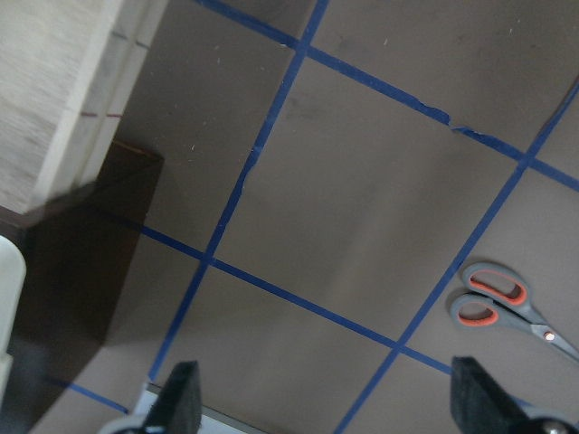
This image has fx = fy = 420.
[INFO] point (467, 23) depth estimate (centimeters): 36.9
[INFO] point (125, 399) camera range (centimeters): 53.2
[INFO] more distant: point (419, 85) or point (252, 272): point (252, 272)
